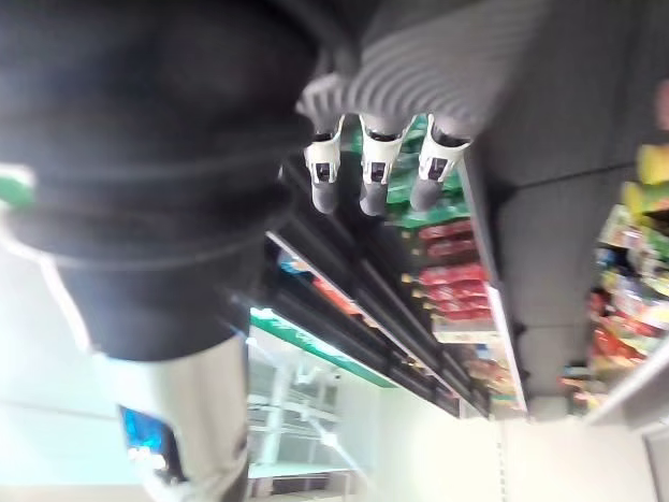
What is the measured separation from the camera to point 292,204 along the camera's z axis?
0.292 feet

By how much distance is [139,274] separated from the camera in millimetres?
72

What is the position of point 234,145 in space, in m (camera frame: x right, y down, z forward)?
(-0.021, -0.022, 0.068)

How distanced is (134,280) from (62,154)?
2.8 cm

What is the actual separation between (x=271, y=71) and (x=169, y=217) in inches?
1.47

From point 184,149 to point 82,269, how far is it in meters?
0.036

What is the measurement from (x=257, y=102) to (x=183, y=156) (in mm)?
20

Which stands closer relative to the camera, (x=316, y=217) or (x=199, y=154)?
(x=199, y=154)

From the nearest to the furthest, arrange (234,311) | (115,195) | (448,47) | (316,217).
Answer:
(115,195) → (234,311) → (448,47) → (316,217)

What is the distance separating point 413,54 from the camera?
128 mm

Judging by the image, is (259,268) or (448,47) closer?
(259,268)

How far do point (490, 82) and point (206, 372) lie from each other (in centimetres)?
15.7

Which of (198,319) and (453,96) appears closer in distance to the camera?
(198,319)

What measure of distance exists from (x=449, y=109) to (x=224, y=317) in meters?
0.136

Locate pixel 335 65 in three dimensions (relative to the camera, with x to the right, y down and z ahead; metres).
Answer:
(0.000, -0.048, 0.087)

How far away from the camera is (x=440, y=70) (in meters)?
0.135

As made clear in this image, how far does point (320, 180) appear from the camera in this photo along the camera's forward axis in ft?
0.711

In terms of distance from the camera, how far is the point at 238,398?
99 millimetres

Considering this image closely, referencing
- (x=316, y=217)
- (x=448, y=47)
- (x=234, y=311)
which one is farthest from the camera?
(x=316, y=217)

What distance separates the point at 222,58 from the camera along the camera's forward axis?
8.5 cm

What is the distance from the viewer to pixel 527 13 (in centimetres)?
12.1

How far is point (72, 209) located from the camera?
0.064m

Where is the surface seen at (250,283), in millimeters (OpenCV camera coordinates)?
(-23, 9, 90)
